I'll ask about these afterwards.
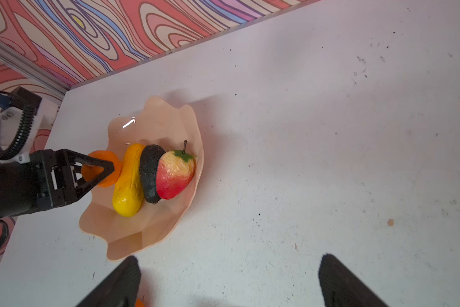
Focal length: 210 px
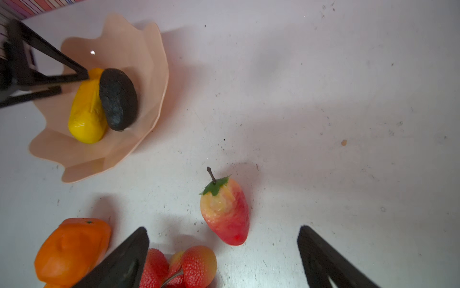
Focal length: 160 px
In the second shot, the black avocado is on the left.
